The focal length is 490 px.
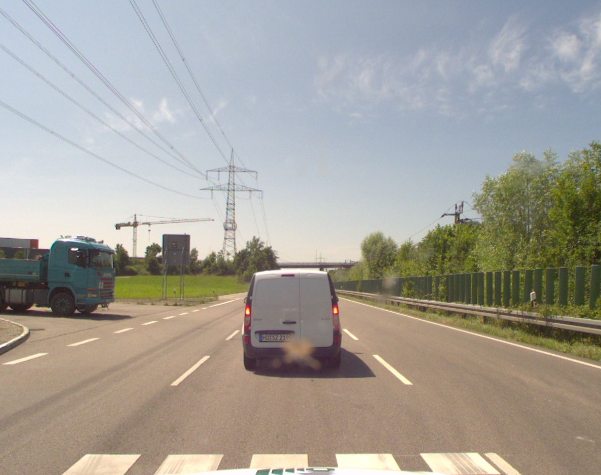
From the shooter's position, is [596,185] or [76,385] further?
[596,185]

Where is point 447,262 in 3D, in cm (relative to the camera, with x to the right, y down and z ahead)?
(869, 153, 2921)

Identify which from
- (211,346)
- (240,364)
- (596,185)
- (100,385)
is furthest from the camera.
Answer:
(596,185)

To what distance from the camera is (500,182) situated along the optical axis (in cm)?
2045

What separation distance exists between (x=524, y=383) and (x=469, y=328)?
962 cm

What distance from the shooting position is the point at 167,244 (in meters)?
40.5

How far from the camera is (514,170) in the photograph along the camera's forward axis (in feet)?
69.9

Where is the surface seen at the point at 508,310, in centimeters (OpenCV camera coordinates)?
(593, 209, 1401)

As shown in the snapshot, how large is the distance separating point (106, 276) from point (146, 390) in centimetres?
1647

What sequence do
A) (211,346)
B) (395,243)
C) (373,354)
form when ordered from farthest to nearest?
(395,243) > (211,346) > (373,354)

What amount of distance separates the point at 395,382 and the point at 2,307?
66.3 feet

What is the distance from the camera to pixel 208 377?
7738mm

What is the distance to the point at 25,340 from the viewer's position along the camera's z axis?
12.9 meters

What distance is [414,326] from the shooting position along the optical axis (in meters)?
17.2

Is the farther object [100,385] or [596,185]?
[596,185]

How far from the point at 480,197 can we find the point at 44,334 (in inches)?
726

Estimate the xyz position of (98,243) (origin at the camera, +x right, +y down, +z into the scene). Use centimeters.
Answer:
(-941, 31, 2254)

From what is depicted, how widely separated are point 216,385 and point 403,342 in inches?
252

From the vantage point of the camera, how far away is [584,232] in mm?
16210

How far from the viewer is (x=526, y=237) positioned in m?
21.6

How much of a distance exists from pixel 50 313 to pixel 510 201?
21912 millimetres

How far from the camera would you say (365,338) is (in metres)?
13.3

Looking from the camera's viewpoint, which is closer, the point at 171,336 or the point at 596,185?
the point at 171,336
